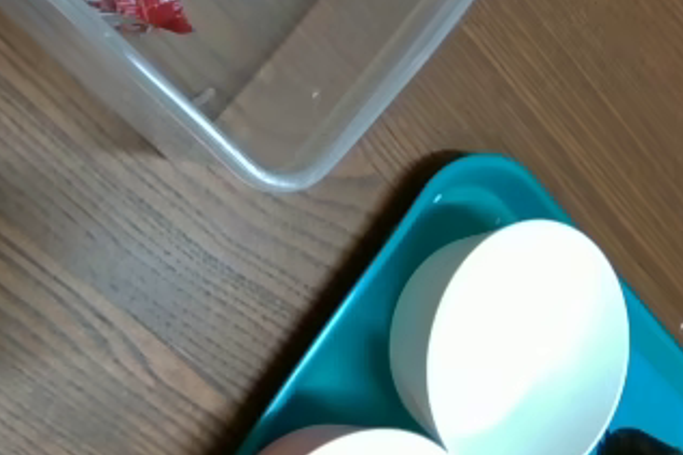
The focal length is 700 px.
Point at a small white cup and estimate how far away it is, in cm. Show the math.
Pixel: (511, 320)
Opposite edges: (429, 432), (608, 260)
Span in the image = √((608 - 429)² + (432 - 260)²) = 248 px
True span ≈ 11.4 cm
Depth = focal length · true span / span in the image = 700 · 11.4 / 248 = 32.2 cm
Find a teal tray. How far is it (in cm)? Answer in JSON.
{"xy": [483, 195], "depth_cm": 35.0}
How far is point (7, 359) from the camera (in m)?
0.261
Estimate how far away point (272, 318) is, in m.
0.307
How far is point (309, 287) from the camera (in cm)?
31.5
